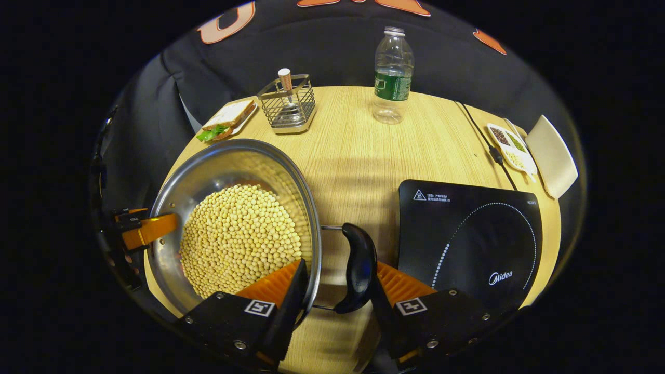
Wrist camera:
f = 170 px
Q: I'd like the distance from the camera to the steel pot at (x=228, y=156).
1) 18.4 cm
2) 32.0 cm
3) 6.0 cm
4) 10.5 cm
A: 1
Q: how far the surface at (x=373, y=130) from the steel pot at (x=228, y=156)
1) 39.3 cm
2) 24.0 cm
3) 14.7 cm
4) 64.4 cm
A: 2
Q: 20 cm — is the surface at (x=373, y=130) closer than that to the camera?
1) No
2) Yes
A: 1
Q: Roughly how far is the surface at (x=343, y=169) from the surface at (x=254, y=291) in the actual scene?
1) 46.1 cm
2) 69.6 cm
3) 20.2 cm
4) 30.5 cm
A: 3
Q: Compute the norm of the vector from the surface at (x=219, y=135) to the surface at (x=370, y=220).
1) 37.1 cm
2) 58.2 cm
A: 1
